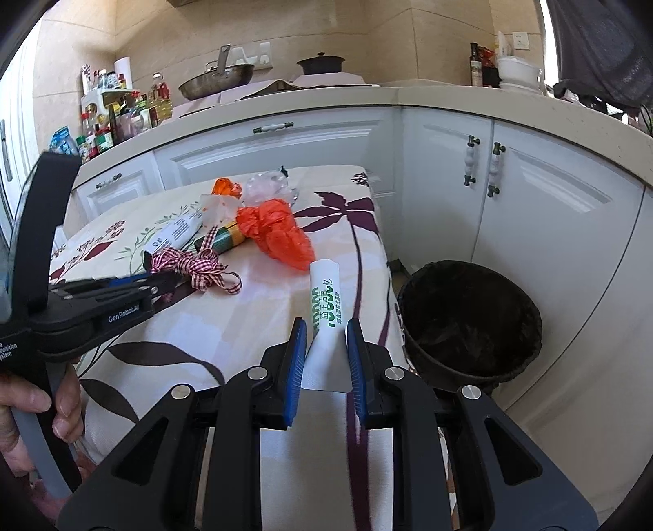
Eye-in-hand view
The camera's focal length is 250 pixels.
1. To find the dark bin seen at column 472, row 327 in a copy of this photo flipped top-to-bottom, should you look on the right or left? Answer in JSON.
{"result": "right"}
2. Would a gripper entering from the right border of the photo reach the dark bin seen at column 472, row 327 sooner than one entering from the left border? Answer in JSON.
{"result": "yes"}
